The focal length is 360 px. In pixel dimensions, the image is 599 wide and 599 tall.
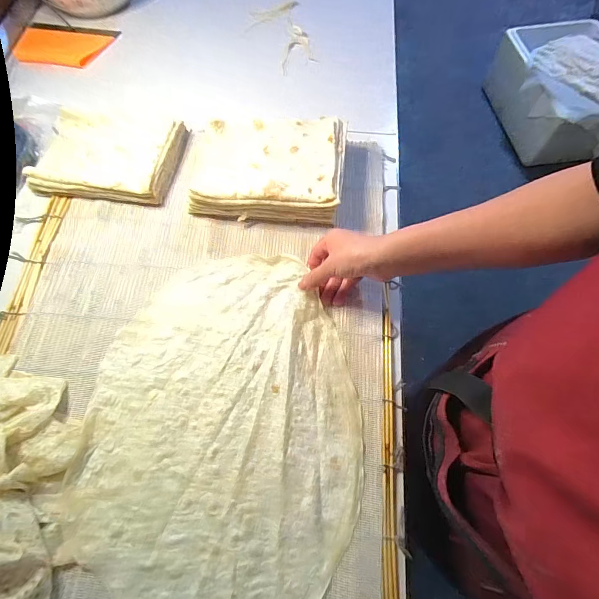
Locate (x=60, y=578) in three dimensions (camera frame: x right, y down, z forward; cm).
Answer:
(-25.3, 29.6, 38.5)

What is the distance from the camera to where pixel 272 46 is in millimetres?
780

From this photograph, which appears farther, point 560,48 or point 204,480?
point 560,48

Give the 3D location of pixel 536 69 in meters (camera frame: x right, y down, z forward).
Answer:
(1.124, -1.090, 1.724)

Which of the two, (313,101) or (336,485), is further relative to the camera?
(313,101)

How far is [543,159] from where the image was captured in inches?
70.17

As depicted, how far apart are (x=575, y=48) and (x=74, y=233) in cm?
224.5

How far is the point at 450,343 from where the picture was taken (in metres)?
1.412

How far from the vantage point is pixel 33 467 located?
0.398m

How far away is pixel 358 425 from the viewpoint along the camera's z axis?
1.464ft

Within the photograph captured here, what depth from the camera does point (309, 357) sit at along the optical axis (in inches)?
18.74

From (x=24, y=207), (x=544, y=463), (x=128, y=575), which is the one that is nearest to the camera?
(x=544, y=463)

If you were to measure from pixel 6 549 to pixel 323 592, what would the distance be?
317 mm

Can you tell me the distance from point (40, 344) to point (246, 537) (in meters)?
0.363

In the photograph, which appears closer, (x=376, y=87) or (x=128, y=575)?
(x=128, y=575)

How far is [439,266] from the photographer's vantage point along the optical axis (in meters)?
0.404

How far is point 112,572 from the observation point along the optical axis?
1.273ft

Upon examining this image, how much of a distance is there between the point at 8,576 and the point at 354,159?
2.272ft

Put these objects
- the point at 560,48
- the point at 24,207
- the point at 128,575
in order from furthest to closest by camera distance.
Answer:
the point at 560,48 → the point at 24,207 → the point at 128,575

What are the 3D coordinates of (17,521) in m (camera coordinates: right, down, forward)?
(-0.292, 0.231, 0.378)

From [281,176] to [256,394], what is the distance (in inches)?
12.28

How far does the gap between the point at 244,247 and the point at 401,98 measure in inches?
81.93

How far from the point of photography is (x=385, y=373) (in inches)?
18.70
